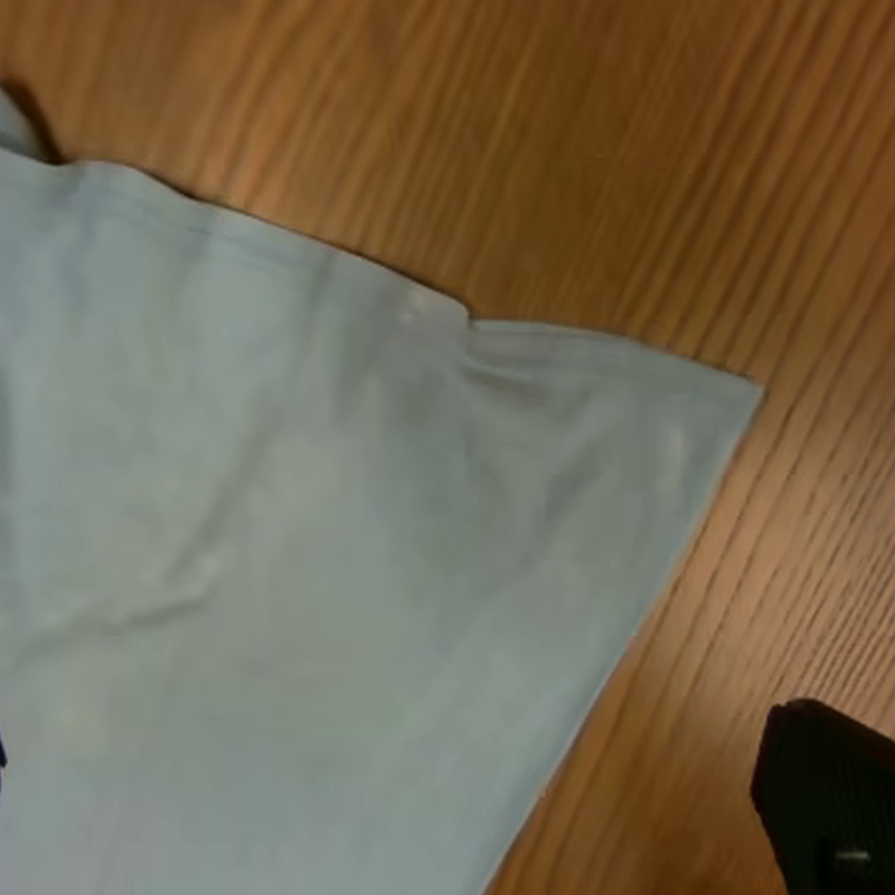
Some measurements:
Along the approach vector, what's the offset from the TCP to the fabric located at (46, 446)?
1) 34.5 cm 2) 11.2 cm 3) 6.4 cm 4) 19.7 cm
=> 4)
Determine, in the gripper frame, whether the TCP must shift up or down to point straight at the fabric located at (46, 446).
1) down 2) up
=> 1)
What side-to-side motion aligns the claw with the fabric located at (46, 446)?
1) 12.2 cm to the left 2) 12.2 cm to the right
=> 1)
